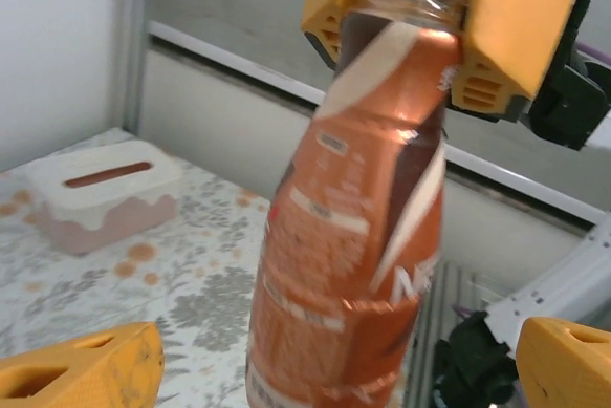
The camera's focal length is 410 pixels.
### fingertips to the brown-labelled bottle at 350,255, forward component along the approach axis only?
Looks like 0.024 meters.

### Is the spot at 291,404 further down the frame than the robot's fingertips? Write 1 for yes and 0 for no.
1.

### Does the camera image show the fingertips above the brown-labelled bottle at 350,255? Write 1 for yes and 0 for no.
0.

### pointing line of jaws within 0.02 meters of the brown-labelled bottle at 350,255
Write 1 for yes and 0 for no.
1

